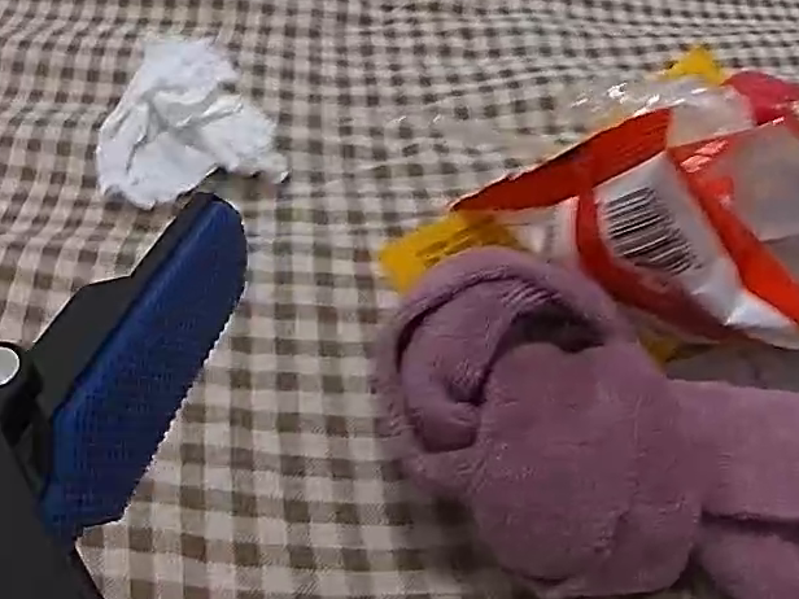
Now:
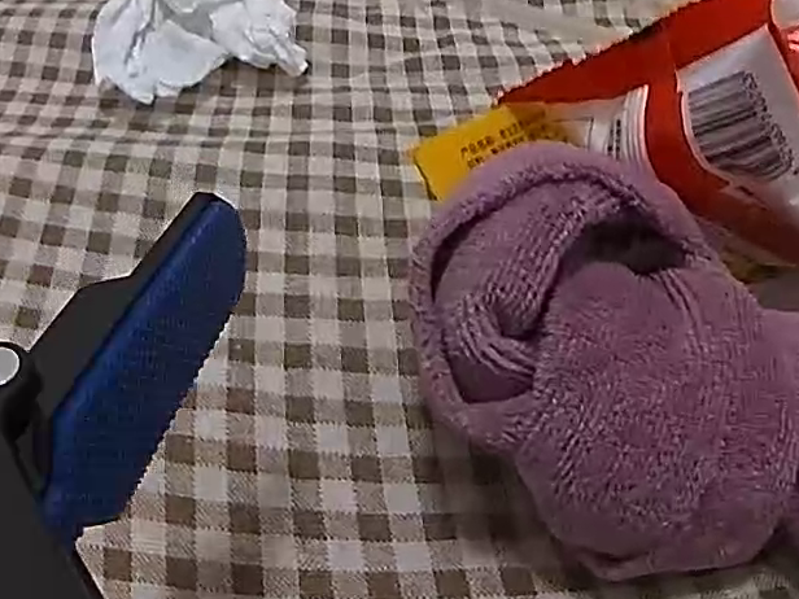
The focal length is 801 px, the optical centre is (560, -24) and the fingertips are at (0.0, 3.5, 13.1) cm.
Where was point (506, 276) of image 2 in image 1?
[454, 353]
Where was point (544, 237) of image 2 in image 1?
[484, 323]
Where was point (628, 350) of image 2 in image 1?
[554, 410]
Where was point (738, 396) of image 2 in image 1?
[648, 448]
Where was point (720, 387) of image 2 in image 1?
[632, 441]
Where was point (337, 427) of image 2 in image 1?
[323, 479]
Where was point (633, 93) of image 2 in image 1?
[564, 203]
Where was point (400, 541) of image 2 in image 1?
[376, 571]
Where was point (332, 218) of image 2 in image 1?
[314, 308]
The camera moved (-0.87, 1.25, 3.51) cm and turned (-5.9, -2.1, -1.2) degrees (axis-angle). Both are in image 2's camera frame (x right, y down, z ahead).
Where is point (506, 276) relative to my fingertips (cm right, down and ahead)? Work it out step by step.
Match in image 1: (454, 353)
Lens distortion: too large to triangulate
Depth: about 12.2 cm
Right of the camera: about -0.9 cm
Down from the camera: about 4.8 cm
Offset = (right, down, depth) - fingertips = (-0.9, 4.8, 12.2) - (0.0, 3.5, 13.1) = (-0.9, 1.3, -0.9) cm
Would closing now pinch that exact spot? maybe
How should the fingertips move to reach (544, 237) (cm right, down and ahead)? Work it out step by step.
Match in image 1: (484, 323)
Lens distortion: too large to triangulate
Depth: about 12.7 cm
Right of the camera: about -0.3 cm
Down from the camera: about 4.3 cm
Offset = (right, down, depth) - fingertips = (-0.3, 4.3, 12.7) - (0.0, 3.5, 13.1) = (-0.3, 0.8, -0.4) cm
Would closing now pinch that exact spot? yes
